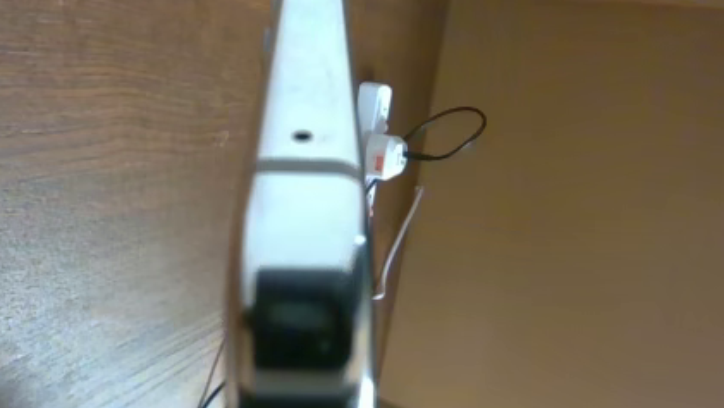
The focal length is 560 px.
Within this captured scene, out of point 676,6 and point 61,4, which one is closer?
point 61,4

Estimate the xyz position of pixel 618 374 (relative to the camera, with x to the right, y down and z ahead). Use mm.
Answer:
(423, 283, 968)

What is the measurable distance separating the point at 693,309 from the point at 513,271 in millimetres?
273

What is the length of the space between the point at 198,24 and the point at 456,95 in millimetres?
732

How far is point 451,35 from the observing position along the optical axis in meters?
1.012

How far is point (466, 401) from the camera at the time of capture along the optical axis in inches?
42.29

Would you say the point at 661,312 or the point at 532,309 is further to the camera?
the point at 532,309

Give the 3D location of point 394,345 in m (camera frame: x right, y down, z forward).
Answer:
(0.061, 0.278, 1.114)

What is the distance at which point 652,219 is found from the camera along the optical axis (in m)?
0.927

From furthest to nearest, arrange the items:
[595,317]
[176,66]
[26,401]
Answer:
[595,317] → [176,66] → [26,401]

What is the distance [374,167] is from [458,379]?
0.596m

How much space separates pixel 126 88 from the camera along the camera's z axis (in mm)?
296

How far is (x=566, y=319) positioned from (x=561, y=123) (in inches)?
13.12

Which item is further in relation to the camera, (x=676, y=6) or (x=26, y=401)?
(x=676, y=6)

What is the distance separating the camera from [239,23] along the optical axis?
0.387m

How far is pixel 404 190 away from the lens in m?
0.983

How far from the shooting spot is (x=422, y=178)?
1.060 m

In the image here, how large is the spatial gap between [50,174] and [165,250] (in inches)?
4.48

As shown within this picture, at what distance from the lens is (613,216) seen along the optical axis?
37.25 inches

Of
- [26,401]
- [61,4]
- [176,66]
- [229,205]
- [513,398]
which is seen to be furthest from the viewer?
[513,398]

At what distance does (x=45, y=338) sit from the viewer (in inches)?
10.97

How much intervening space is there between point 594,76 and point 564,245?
281mm

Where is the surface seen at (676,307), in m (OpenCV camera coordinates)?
(0.494, 0.163, 0.926)
